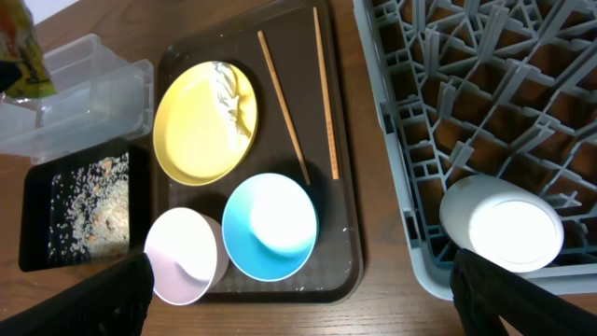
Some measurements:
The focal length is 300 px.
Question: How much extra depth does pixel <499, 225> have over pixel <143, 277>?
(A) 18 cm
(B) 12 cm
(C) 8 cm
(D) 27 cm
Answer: (B) 12 cm

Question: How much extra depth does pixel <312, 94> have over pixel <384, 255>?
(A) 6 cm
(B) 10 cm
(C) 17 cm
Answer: (A) 6 cm

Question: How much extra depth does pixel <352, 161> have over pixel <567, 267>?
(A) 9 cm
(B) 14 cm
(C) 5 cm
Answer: (B) 14 cm

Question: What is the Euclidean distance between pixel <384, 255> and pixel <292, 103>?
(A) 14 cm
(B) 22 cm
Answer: (B) 22 cm

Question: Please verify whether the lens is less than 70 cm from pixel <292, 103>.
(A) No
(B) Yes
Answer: (B) Yes

